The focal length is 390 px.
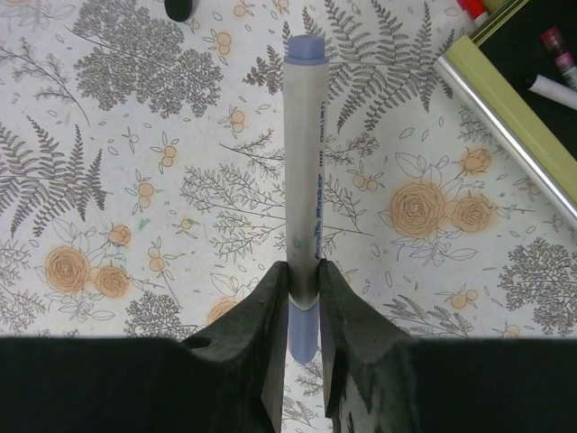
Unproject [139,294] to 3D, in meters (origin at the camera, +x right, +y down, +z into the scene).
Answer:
(-0.123, 0.065, 0.327)

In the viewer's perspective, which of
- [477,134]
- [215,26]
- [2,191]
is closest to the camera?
[477,134]

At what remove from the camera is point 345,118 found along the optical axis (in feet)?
0.96

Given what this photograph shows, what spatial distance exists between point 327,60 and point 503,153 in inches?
8.74

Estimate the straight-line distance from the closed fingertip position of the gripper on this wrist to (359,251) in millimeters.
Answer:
159

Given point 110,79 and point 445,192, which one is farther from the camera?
point 110,79

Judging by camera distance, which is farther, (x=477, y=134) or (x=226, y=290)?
(x=226, y=290)

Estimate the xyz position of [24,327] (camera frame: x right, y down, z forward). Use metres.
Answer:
(-0.228, 0.096, 0.343)

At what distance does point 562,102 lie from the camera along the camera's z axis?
235mm

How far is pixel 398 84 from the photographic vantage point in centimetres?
28.7

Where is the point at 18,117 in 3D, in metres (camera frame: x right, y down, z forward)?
(-0.222, -0.081, 0.330)

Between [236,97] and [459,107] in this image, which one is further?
[236,97]

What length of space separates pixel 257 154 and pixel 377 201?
0.10m

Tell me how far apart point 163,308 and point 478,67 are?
0.933ft

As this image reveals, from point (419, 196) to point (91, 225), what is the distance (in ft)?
0.87

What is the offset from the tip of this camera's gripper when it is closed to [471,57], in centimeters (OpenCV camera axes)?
(9.3, -10.7, 5.8)

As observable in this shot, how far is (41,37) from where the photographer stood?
322mm

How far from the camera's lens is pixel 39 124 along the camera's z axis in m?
0.33

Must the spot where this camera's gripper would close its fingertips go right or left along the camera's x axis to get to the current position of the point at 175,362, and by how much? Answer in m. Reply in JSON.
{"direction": "left", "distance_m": 0.016}

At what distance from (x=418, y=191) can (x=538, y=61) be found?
0.12 m

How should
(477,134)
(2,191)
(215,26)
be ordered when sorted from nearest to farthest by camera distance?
(477,134)
(215,26)
(2,191)

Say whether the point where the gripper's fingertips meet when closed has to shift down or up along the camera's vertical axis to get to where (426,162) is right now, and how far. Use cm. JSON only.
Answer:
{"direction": "up", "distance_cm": 6.0}

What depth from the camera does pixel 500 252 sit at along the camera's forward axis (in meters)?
0.28

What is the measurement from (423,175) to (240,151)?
0.464ft

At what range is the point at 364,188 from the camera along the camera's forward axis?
11.64 inches

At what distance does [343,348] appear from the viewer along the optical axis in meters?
0.07

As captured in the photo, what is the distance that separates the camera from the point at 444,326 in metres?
0.29
